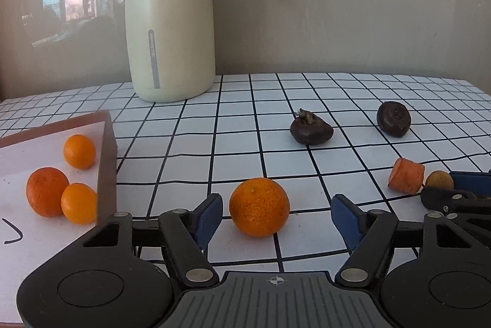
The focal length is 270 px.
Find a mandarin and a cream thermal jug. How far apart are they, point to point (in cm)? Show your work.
Mandarin: pixel (259, 206), depth ≈ 15.7 cm
Cream thermal jug: pixel (171, 8), depth ≈ 29.0 cm
Difference in the image plane ≈ 23.9 cm
Depth difference = 29.0 − 15.7 = 13.3 cm
Total distance = √(difference in the image plane² + depth difference²) = √(23.9² + 13.3²) = 27.4 cm
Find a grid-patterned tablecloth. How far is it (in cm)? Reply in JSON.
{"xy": [242, 117], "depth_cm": 31.9}
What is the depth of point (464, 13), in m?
0.466
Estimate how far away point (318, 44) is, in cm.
47.8
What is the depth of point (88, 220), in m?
0.151
